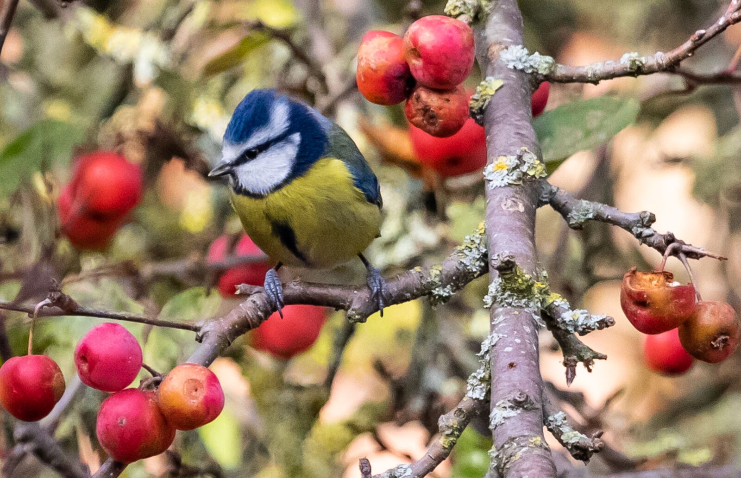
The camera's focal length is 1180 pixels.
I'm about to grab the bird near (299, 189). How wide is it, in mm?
50 millimetres
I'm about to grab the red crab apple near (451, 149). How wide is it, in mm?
25 millimetres
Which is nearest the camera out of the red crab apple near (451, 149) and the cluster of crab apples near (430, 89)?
the cluster of crab apples
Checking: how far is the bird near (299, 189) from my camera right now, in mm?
425 millimetres
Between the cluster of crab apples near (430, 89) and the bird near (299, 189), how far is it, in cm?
9.5 centimetres
